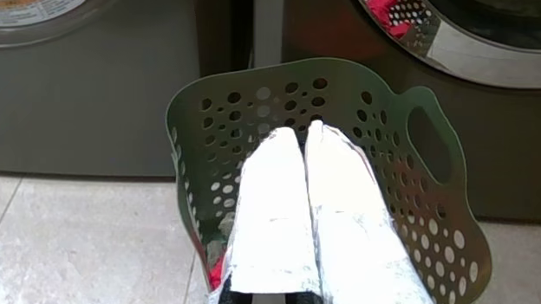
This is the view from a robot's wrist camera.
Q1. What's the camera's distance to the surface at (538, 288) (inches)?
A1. 33.6

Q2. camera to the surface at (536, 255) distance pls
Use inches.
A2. 35.3

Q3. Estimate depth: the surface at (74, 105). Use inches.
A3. 32.8

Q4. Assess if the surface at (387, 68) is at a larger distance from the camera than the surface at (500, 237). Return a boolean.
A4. False

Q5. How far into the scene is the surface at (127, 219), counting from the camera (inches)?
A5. 35.8

